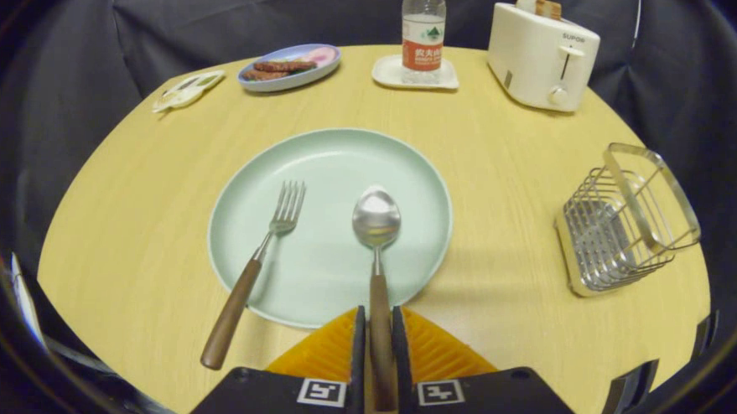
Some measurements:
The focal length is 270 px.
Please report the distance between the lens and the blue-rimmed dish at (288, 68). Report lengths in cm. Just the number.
41.1
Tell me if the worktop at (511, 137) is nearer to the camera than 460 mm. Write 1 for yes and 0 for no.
1
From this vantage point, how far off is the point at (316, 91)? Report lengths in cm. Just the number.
40.0
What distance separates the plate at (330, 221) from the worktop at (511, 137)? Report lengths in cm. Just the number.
25.0
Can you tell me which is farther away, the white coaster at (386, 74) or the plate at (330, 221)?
white coaster
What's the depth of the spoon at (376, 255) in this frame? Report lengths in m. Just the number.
0.200
